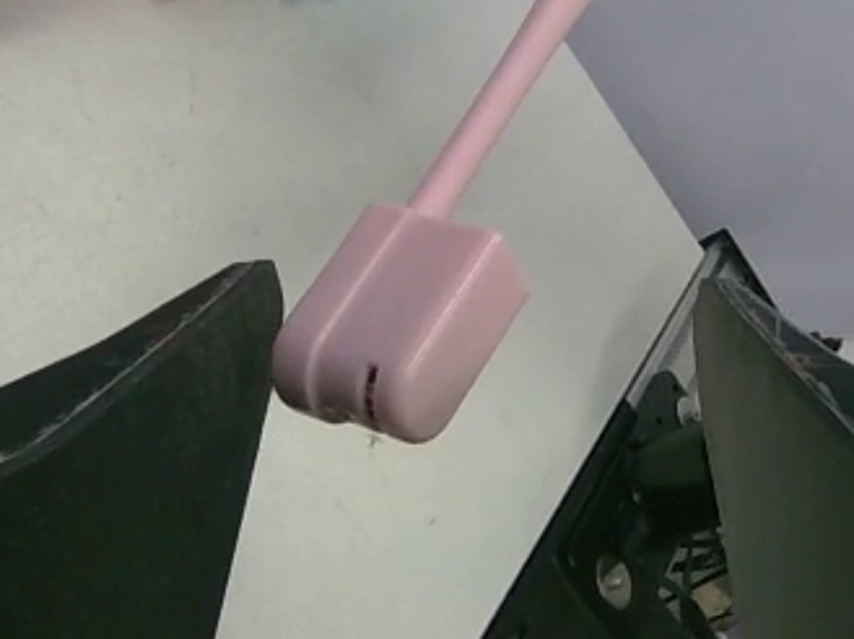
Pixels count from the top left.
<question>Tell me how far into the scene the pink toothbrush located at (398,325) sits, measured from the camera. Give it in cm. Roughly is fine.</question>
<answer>13 centimetres</answer>
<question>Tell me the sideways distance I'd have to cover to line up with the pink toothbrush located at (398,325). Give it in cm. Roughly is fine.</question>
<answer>left by 1 centimetre</answer>
